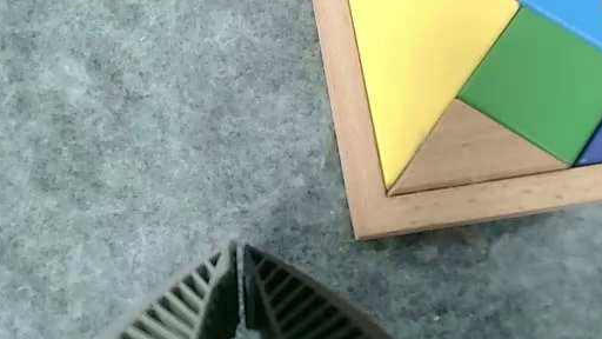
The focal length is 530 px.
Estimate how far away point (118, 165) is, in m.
0.161
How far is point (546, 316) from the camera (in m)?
0.144
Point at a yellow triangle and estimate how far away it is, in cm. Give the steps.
Location: (427, 19)
Edge pixels: (358, 42), (515, 11)
Size in pixels = sqrt((515 - 358)^2 + (42 - 11)^2) = 160 px
Physical size: about 4.6 cm
Distance = focal length * physical size / size in pixels = 530 * 4.6 / 160 = 15.2 cm
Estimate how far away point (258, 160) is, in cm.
15.8
